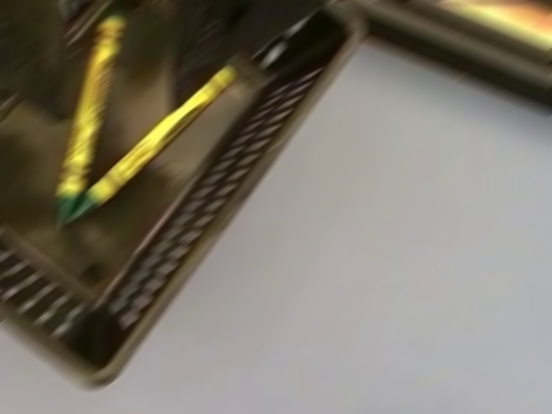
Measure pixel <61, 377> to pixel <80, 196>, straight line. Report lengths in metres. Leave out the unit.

0.075

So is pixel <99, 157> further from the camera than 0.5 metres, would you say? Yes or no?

No.

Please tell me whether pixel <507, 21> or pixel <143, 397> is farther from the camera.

pixel <507, 21>

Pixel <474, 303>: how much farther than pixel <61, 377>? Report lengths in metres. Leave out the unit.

0.061

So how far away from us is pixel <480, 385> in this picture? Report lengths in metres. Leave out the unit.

0.255

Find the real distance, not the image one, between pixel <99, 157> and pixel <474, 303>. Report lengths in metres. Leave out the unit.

0.187

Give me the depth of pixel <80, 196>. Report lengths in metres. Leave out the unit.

0.204

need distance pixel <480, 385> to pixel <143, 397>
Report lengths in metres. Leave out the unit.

0.154

